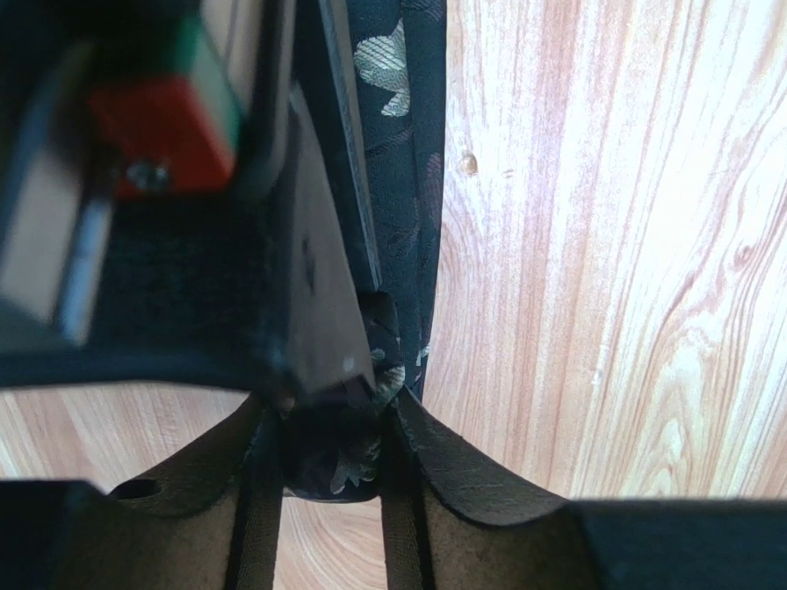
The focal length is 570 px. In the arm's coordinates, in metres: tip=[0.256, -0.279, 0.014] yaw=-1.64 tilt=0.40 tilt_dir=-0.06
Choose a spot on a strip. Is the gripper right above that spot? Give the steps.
Strip: pixel (402, 172)
Where the gripper would land: (333, 382)
Offset right in the image ~ 0.014 m
Offset up in the image ~ 0.056 m
Image right, in the arm's axes = (cos(yaw), sin(yaw)) = (cos(-1.64), sin(-1.64)) = (-0.069, -0.998)
Image up, in the arm's axes = (-sin(yaw), cos(yaw)) = (0.998, -0.069)
Move = offset right * image right + offset up * image up = 0.014 * (-0.069, -0.998) + 0.056 * (0.998, -0.069) = (0.055, -0.018) m
Target = tip + move = (0.256, -0.279) + (0.055, -0.018) = (0.311, -0.297) m
Length of the move = sqrt(0.055**2 + (-0.018)**2) = 0.058 m
Lined up (within 0.02 m)? 0.058 >= 0.02, so no
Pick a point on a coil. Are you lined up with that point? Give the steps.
Coil: pixel (336, 451)
Where the gripper would land: (333, 382)
Offset right in the image ~ 0.001 m
Offset up in the image ~ 0.005 m, after correcting for the viewing angle (in raw pixels, the point is below the landing spot)
Image right, in the arm's axes = (cos(yaw), sin(yaw)) = (cos(-1.64), sin(-1.64)) = (-0.069, -0.998)
Image up, in the arm's axes = (-sin(yaw), cos(yaw)) = (0.998, -0.069)
Move = offset right * image right + offset up * image up = 0.001 * (-0.069, -0.998) + 0.005 * (0.998, -0.069) = (0.005, -0.001) m
Target = tip + move = (0.256, -0.279) + (0.005, -0.001) = (0.261, -0.280) m
Length of the move = sqrt(0.005**2 + (-0.001)**2) = 0.005 m
Lined up (within 0.02 m)? 0.005 < 0.02, so yes
